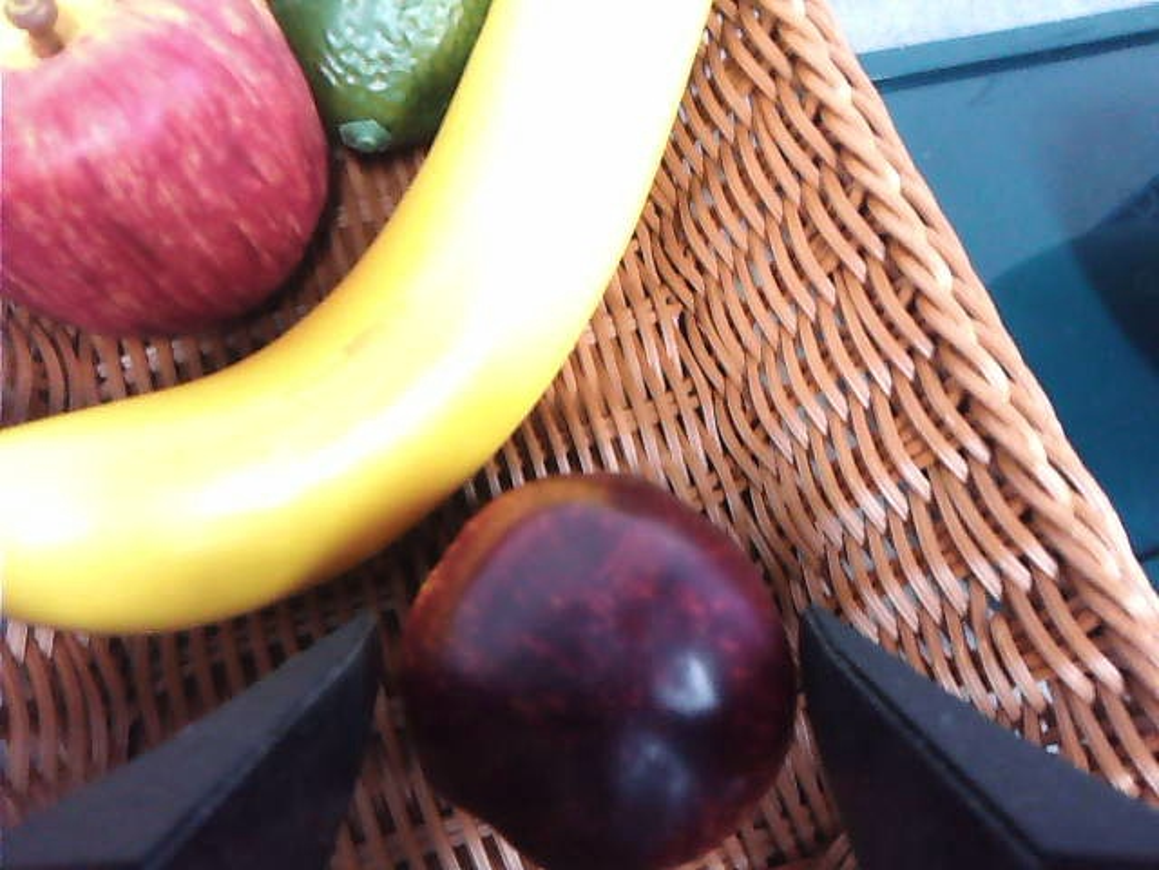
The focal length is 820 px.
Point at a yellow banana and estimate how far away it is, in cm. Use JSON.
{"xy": [361, 343], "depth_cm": 13.5}
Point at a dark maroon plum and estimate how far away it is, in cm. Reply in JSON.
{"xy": [598, 671], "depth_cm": 10.4}
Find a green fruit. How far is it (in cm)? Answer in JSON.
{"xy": [390, 57], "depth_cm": 15.8}
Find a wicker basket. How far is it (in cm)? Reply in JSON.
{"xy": [870, 361], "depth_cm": 15.3}
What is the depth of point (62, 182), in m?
0.122
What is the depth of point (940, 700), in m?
0.092
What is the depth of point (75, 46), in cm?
12.5
